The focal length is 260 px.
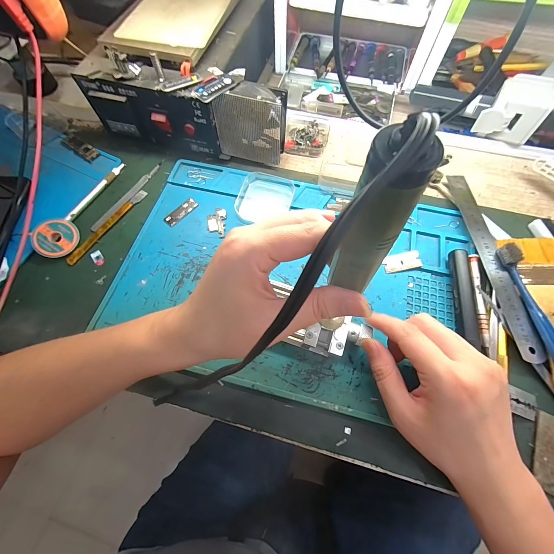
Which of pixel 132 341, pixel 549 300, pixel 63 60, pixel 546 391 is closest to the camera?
pixel 132 341

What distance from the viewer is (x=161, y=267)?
0.291 meters

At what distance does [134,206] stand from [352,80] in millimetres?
366

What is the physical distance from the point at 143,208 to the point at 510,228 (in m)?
0.433

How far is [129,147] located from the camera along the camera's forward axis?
13.68 inches

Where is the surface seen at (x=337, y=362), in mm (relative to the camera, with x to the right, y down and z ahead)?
(58, 81, 250)

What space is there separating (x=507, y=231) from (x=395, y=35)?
15.03 inches

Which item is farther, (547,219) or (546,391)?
(547,219)

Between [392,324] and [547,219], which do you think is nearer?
[392,324]

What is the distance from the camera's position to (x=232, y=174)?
0.339m

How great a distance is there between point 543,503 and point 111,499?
3.743ft

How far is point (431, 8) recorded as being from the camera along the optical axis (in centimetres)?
31.8

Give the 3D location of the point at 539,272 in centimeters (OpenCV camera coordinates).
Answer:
(27.2, -0.5, 27.2)

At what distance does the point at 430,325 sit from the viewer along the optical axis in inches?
8.12

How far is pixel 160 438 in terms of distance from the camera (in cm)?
92.8

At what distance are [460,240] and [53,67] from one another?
58.7cm

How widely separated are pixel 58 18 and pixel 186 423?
106.9cm

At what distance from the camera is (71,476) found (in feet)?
2.734

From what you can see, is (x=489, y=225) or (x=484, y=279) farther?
(x=489, y=225)

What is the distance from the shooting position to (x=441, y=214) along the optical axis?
0.314 metres

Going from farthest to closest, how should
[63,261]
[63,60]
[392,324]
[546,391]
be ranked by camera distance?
[63,60] → [63,261] → [546,391] → [392,324]

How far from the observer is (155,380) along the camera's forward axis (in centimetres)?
23.3

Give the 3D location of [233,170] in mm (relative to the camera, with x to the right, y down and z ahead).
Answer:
(-57, -138, 342)
